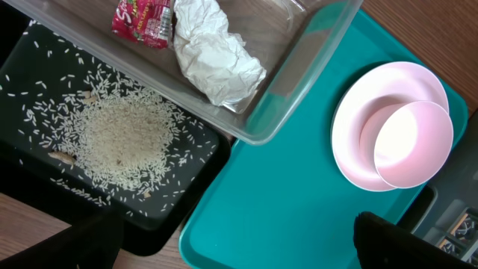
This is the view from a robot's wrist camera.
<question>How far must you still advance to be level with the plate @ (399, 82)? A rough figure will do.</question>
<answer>27 centimetres</answer>
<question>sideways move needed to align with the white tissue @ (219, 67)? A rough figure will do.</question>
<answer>left 2 centimetres</answer>
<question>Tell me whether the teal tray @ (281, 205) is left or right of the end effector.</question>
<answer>right</answer>
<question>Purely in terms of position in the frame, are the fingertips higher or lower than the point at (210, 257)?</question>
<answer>higher</answer>
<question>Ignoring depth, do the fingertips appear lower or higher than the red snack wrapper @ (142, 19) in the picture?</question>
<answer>lower</answer>
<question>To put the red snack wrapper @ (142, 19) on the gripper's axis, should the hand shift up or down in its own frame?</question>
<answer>up</answer>
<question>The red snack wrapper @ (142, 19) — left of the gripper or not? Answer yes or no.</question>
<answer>yes</answer>
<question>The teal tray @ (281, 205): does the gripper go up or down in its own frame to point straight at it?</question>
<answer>down</answer>
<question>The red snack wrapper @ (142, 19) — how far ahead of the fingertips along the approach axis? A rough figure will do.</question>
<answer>22 centimetres</answer>
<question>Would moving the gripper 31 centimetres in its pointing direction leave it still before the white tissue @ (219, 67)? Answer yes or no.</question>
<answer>no</answer>
